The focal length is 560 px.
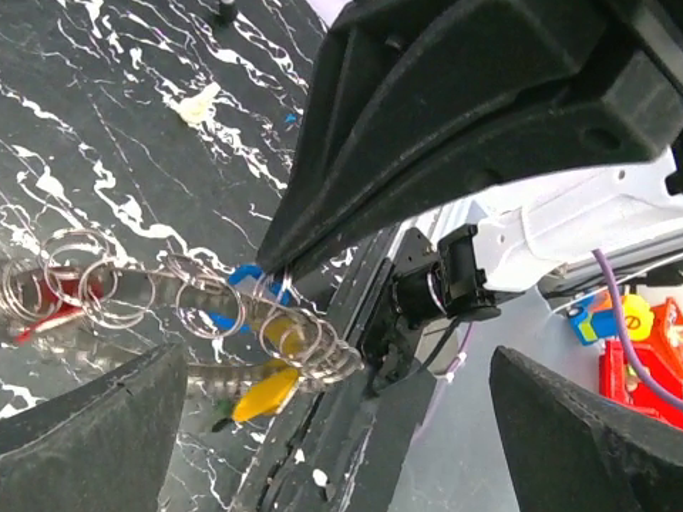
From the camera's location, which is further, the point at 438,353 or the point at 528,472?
the point at 438,353

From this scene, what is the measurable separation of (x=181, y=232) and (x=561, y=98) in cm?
40.7

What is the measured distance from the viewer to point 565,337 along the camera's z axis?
87.0 cm

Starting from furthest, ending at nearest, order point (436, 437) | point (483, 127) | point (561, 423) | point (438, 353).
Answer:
point (438, 353), point (436, 437), point (483, 127), point (561, 423)

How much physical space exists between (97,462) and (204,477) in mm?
355

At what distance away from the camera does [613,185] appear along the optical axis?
15.43 inches

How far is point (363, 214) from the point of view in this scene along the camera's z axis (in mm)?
156

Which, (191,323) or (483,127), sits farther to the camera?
(191,323)

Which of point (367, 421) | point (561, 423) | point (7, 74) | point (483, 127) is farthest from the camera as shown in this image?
point (367, 421)

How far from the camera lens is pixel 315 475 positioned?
486 millimetres

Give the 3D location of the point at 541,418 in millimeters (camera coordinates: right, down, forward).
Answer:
(40, 33, 109)

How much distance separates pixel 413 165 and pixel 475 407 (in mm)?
581

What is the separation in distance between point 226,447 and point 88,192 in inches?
8.93

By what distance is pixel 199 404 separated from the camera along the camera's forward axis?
435 mm

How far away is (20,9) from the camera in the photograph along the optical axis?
447mm

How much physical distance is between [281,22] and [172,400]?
602mm

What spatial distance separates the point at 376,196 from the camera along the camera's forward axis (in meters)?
0.15

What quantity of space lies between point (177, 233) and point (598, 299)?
690 millimetres

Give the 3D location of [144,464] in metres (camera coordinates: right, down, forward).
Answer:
(-0.042, 0.044, 0.116)

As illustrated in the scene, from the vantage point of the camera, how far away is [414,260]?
670mm

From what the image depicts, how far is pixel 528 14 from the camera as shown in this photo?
3.69 inches

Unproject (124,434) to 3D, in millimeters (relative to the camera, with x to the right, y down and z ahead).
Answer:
(-42, 35, 106)

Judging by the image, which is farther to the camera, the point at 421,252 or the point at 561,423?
the point at 421,252
